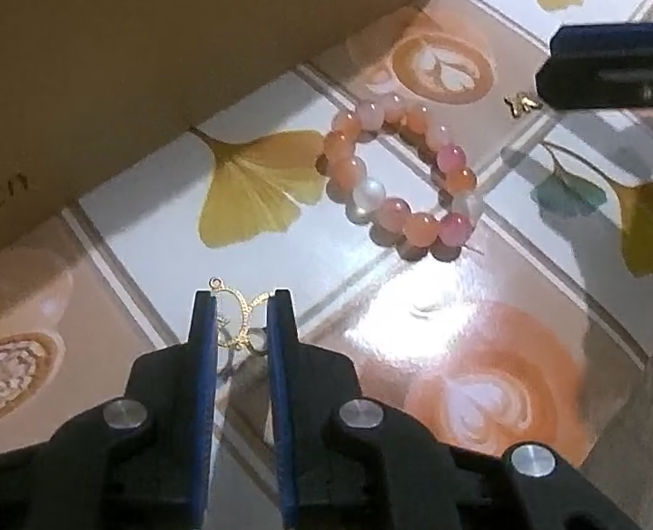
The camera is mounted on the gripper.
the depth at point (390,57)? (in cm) Roughly 19.9 centimeters.
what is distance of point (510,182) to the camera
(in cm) Roughly 17.5 centimeters.
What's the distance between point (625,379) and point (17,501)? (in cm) Roughly 15.2 centimeters.
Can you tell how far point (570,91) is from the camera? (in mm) Roughly 161 millimeters.
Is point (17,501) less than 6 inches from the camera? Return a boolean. True
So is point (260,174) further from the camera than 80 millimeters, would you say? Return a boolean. True
